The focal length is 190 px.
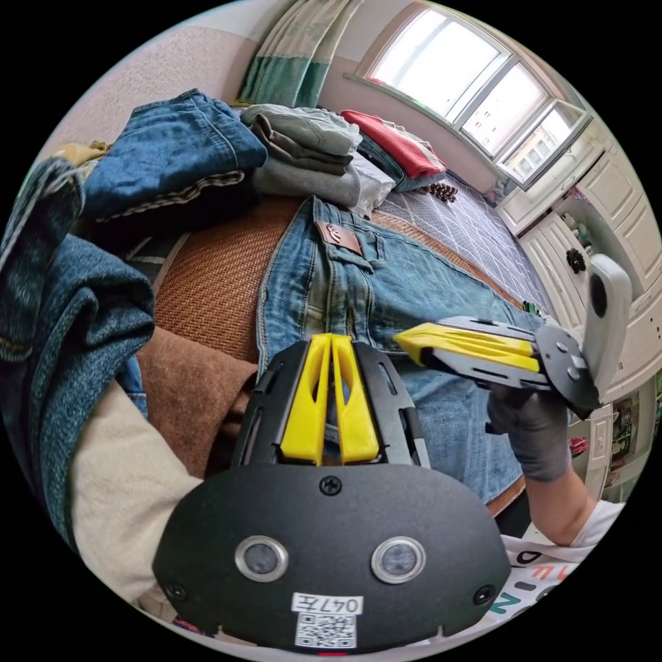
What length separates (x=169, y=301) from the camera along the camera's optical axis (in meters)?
0.256

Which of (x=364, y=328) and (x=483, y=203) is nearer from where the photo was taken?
(x=364, y=328)

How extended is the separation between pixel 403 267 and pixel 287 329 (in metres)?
0.364

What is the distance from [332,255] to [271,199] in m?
0.279

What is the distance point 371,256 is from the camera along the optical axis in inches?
17.50

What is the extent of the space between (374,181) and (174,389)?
0.758 meters

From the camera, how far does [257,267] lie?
338 mm

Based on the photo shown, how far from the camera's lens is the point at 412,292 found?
0.409 meters

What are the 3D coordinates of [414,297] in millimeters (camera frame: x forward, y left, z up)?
(401, -180, 85)

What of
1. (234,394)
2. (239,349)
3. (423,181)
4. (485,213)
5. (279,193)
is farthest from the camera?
(485,213)

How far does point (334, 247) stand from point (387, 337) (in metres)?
0.199

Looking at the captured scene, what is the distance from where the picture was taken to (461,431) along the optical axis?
0.328 metres

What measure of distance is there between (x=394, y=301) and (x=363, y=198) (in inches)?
15.88

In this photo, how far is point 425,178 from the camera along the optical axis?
735 millimetres

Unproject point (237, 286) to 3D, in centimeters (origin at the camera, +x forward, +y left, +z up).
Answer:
(30.9, 16.6, 8.6)

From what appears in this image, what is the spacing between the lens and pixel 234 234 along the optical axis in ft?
1.131

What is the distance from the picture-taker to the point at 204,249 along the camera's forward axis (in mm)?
309

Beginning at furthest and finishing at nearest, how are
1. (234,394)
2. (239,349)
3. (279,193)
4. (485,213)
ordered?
(485,213) → (279,193) → (239,349) → (234,394)

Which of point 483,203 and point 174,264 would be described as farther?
point 483,203

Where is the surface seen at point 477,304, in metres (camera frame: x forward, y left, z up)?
(0.611, -0.551, 0.120)

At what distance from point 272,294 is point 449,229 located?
1072mm

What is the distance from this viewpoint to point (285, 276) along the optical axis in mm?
308

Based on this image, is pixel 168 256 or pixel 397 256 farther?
pixel 397 256
